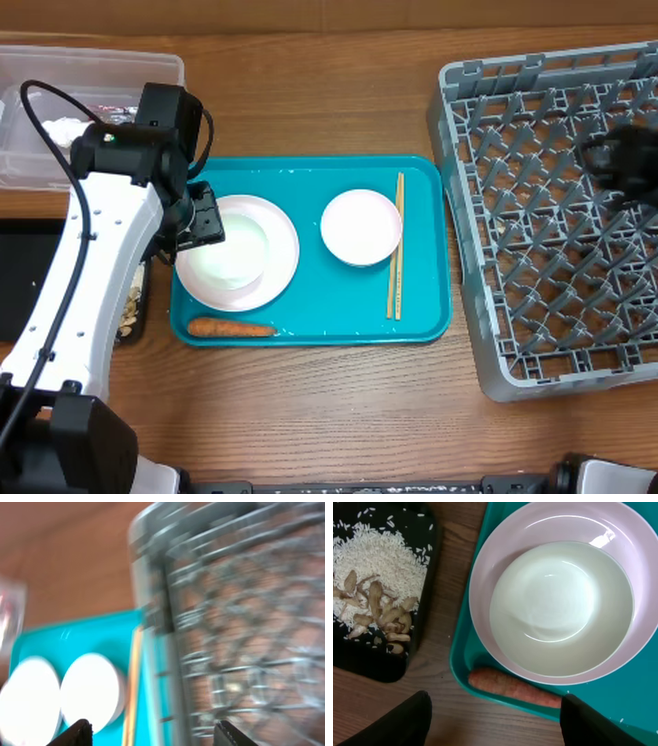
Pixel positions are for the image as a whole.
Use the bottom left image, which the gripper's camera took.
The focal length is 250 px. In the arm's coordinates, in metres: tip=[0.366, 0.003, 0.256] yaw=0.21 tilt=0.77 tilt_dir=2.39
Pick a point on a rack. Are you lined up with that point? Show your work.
Rack: at (270, 618)
Where the gripper would land if lowered vertically: (252, 701)
Error right in the image: about 0.028 m
Error up in the image: about 0.104 m
Image right, in the arm's axes = (cos(yaw), sin(yaw)) = (cos(0.21), sin(0.21)) = (0.978, 0.208)
Image up, in the arm's axes = (-sin(yaw), cos(yaw)) = (-0.208, 0.978)
Move = error right * image right + error up * image up = 0.028 * (0.978, 0.208) + 0.104 * (-0.208, 0.978) = (0.006, 0.108) m
New position = tip + move = (0.366, 0.003) + (0.006, 0.108) = (0.372, 0.111) m
Length of the move = sqrt(0.006^2 + 0.108^2) = 0.108 m
Lined up (within 0.02 m)? 0.108 >= 0.02, so no
